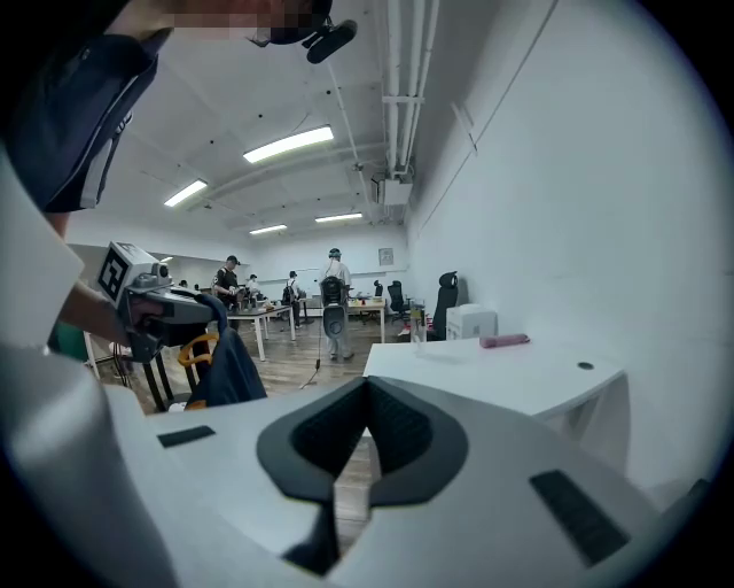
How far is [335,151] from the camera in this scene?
2.431m

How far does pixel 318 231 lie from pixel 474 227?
176.70 inches

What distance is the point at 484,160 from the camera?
3.084 ft

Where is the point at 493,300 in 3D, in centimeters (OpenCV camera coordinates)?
(94.4, 5.8, 112.3)

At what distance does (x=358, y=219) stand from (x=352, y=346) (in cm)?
346.5

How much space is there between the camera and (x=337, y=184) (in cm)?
345.1

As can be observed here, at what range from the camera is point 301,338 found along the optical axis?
3.484 m

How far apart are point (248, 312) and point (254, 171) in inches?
105.53

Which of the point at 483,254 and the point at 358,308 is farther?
the point at 358,308

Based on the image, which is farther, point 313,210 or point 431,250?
point 313,210

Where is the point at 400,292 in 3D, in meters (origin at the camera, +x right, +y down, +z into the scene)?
(0.901, -0.006, 4.519)

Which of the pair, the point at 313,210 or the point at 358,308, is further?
the point at 313,210

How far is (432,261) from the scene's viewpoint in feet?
8.804

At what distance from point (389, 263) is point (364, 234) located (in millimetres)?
1107

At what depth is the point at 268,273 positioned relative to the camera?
199.82 inches

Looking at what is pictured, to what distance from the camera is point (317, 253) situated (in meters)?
4.961

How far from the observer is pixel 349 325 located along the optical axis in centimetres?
445.5
